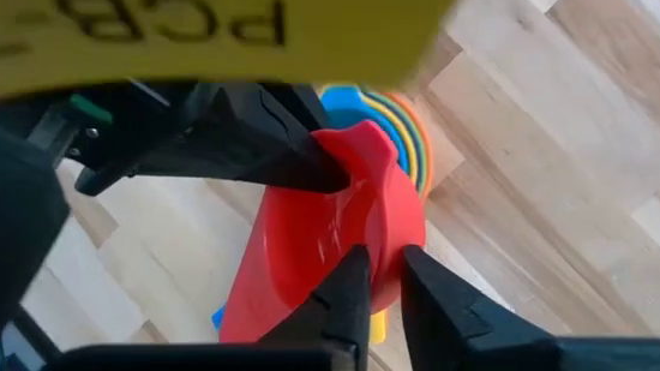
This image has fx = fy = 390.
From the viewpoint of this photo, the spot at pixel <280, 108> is 11.7 centimetres away.
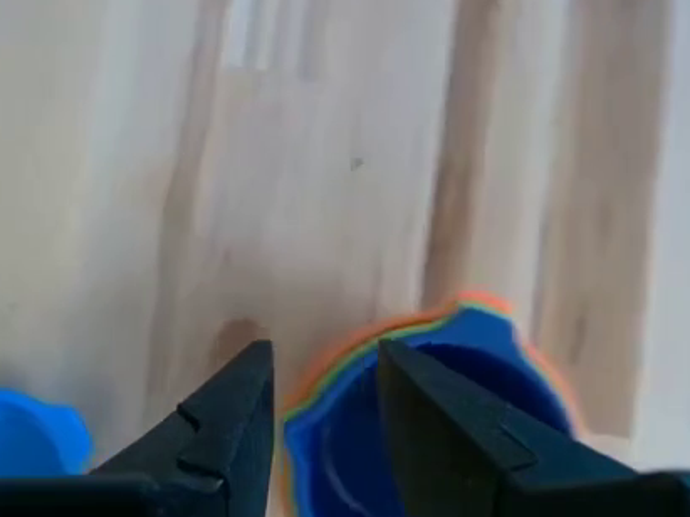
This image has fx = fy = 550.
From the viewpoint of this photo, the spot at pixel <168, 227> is 19.6 centimetres away.
